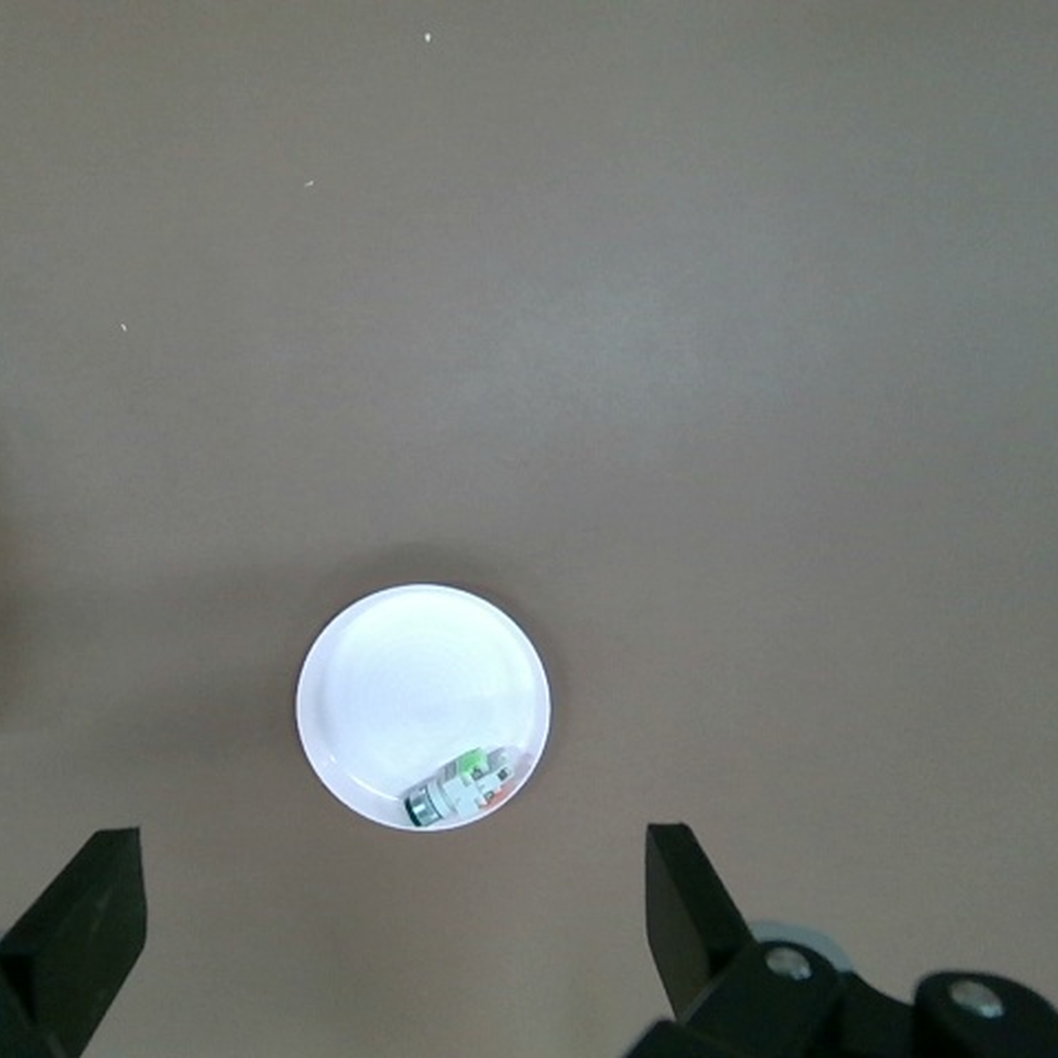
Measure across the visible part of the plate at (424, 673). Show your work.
Physical size ≈ 18.4 cm
Edges: (298, 707), (549, 707)
Size in pixels = 549 − 298 = 251 px
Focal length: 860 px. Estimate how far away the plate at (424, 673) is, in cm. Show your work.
Depth = focal length × physical size ÷ size in pixels = 860 × 18.4 ÷ 251 = 63.0 cm
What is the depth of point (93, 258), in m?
0.60
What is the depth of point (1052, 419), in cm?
60.7
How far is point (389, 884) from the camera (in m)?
0.65
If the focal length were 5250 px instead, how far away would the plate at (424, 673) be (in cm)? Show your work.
Depth = focal length × physical size ÷ size in pixels = 5250 × 18.4 ÷ 251 = 384.9 cm
